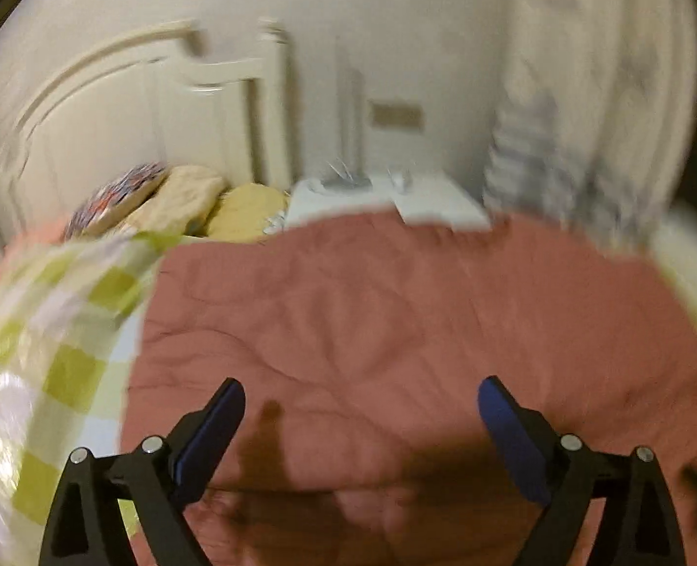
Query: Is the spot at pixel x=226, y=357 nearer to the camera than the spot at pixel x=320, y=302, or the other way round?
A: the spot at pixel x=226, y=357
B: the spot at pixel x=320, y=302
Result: A
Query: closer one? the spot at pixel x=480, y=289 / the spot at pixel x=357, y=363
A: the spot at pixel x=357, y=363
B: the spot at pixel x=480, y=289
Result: A
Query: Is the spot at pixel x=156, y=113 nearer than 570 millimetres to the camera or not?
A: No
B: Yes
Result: A
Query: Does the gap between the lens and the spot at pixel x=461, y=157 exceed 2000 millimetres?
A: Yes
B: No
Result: B
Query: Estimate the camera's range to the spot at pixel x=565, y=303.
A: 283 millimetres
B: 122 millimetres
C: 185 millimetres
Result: C
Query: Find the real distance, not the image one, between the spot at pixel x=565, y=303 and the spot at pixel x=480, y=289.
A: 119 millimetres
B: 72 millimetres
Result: B
